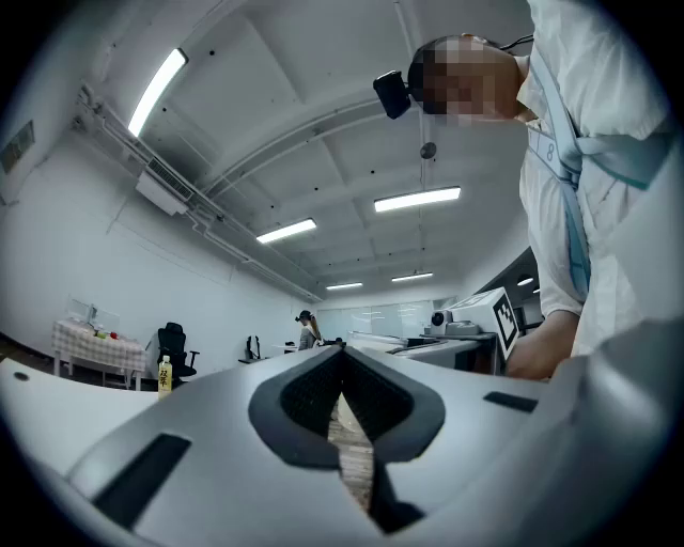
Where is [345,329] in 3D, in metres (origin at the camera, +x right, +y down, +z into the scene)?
(0.148, 2.221, 5.832)

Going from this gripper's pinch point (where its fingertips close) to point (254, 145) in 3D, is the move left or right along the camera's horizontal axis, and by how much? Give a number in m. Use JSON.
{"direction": "left", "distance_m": 1.218}

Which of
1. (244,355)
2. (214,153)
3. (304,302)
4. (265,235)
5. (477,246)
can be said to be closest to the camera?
(214,153)

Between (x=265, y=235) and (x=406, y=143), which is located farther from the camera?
(x=265, y=235)

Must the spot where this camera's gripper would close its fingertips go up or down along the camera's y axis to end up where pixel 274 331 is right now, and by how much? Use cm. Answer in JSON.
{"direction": "down", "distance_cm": 176.5}

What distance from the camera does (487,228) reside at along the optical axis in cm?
352.9

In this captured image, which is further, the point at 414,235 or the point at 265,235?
the point at 414,235

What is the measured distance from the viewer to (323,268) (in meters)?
6.000

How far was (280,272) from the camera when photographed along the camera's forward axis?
4735mm

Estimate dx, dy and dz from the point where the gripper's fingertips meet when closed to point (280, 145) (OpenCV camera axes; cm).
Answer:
(-89.5, -186.6, 180.0)

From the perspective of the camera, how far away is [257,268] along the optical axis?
3.924m

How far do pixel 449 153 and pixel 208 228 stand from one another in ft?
14.423

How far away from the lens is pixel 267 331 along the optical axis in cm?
415.9

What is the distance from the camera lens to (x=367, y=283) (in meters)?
6.236

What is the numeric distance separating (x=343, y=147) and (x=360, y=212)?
1.502m

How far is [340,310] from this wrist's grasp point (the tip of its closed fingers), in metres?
6.251

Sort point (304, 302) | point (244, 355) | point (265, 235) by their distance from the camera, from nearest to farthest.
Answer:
point (265, 235), point (244, 355), point (304, 302)

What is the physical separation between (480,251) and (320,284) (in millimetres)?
5780

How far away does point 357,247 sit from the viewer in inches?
187.92

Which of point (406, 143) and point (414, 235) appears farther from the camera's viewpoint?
point (414, 235)

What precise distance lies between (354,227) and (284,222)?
1687 mm

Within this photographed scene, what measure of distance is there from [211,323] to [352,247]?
406.8cm

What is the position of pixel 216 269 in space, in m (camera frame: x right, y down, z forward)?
(-2.778, -0.017, 3.050)

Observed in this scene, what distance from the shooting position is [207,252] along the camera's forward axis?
288.1 cm

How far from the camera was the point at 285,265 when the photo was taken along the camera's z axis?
5.005 m

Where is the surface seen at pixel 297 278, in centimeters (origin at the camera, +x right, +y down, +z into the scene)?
(-154.6, 27.2, 552.3)

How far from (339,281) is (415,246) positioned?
3255 millimetres
